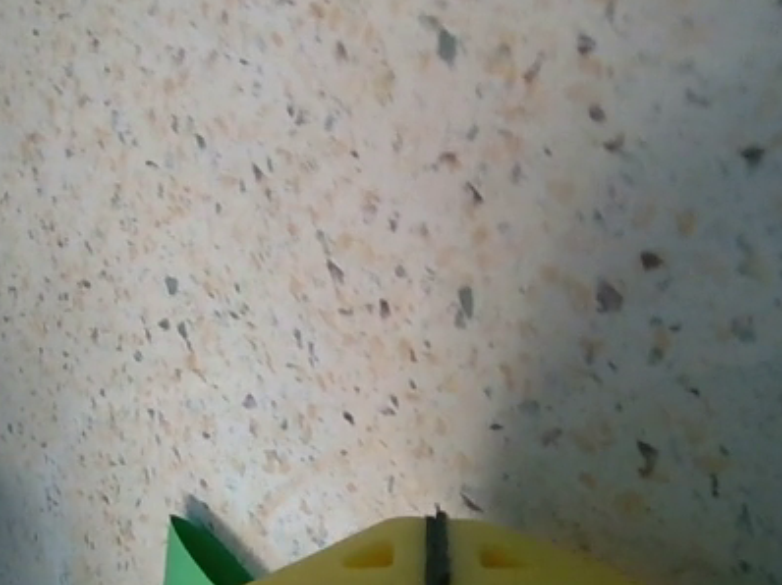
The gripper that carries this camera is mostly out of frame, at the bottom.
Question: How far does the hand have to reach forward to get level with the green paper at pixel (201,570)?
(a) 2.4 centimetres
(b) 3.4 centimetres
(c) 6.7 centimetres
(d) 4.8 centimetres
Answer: b

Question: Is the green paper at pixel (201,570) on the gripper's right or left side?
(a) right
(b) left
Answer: b

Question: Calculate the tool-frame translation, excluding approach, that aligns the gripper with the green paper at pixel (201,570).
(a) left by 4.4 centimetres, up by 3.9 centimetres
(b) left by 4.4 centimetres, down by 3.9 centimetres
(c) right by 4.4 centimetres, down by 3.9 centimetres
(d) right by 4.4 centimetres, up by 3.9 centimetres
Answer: b

